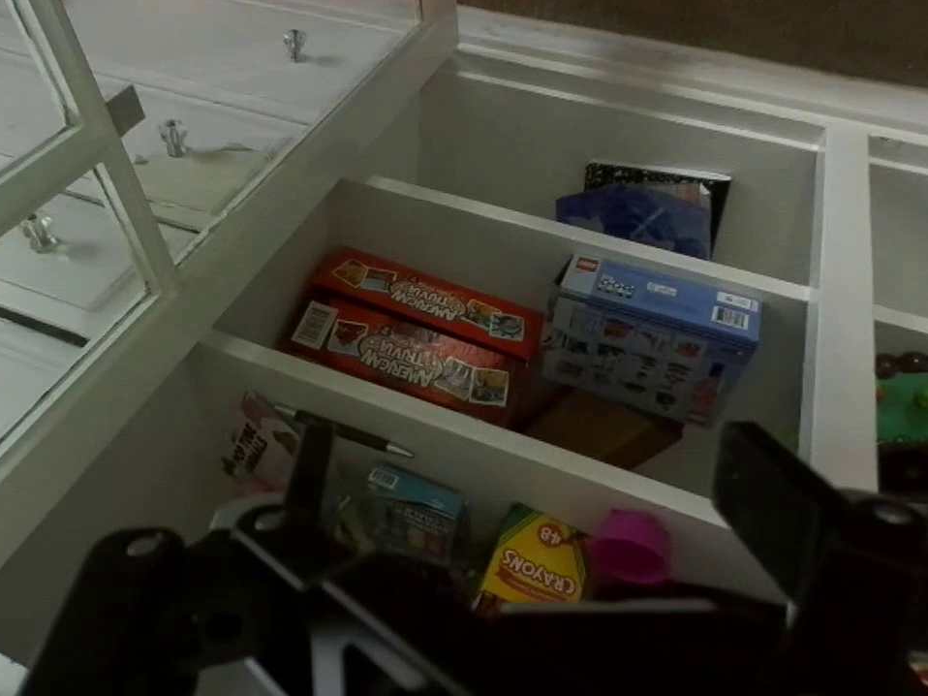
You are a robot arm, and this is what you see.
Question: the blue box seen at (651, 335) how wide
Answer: 19.4cm

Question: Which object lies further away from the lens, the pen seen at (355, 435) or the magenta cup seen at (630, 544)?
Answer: the pen

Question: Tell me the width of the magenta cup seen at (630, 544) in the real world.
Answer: 5.9cm

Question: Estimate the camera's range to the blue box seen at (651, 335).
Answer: 71.2cm

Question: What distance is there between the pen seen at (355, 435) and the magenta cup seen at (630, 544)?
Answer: 23.7cm

